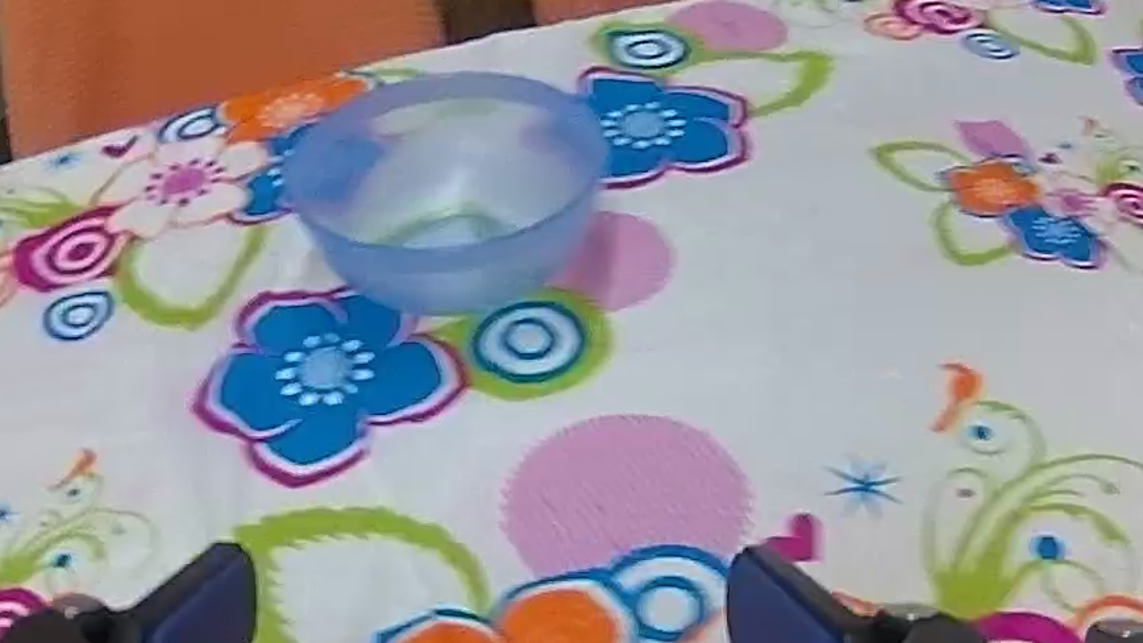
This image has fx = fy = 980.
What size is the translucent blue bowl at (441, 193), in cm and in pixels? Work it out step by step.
Actual size ≈ 9.0 cm
Edges: (301, 216), (602, 173)
Apparent size = √((602 − 301)² + (216 − 173)²) = 304 px
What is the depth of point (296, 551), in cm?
23.7
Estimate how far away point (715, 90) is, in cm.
38.6
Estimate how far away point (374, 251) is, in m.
0.256
